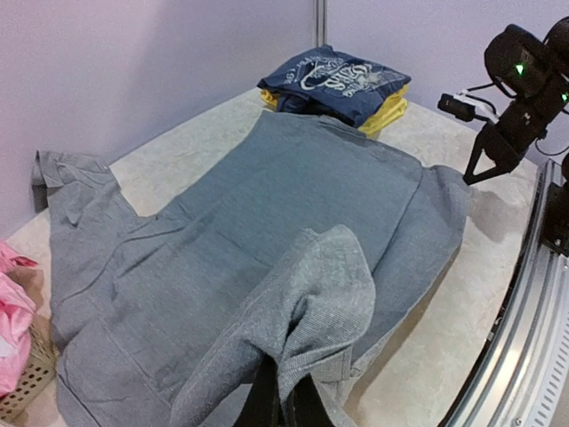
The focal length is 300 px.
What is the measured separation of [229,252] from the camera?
0.400 metres

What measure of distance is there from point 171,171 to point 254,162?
15.8cm

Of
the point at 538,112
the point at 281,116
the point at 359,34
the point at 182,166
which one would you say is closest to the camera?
the point at 538,112

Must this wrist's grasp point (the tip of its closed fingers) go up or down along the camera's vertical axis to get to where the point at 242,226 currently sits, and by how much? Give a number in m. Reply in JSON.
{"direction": "up", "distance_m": 0.028}

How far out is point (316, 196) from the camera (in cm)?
46.5

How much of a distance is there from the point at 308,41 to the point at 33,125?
769 mm

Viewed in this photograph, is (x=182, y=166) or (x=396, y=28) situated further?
(x=396, y=28)

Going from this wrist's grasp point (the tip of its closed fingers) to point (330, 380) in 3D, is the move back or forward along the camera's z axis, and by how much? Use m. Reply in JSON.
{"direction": "back", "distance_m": 0.019}

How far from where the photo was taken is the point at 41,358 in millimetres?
251

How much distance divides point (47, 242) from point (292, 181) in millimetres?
454

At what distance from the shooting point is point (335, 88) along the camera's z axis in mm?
530

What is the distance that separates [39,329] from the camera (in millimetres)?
310

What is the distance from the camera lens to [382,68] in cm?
62.0

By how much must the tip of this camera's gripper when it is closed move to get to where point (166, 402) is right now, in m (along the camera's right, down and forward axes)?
(-0.121, 0.149, 0.163)

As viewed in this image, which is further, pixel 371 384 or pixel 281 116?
pixel 281 116

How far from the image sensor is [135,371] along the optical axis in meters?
0.274

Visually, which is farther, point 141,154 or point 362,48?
point 362,48

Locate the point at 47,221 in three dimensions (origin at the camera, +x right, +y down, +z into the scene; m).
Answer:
(-0.455, 0.023, 0.465)

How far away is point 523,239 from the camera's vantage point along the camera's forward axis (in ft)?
1.276

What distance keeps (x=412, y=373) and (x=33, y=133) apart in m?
0.710

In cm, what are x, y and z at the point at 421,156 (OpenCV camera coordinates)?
(27.0, -10.2, 53.7)

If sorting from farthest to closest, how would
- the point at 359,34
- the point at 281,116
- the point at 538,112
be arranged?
the point at 359,34 → the point at 281,116 → the point at 538,112

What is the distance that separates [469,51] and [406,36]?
6.84 inches

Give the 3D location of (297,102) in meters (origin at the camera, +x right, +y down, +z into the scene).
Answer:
(0.030, -0.212, 0.579)

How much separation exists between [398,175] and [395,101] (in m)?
0.243

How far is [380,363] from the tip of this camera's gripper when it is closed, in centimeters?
25.8

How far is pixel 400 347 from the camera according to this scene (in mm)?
304
